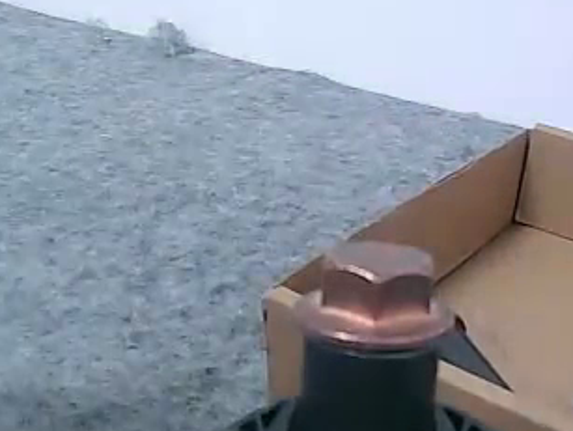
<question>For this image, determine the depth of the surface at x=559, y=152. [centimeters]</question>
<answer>30.1</answer>
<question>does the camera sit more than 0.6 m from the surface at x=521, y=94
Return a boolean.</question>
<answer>false</answer>
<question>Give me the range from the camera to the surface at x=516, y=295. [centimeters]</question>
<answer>27.7</answer>
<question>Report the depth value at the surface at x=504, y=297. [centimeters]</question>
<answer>27.6</answer>
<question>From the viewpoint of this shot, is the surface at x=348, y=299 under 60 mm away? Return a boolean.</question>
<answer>false</answer>
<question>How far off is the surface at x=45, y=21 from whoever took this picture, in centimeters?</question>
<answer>59.9</answer>
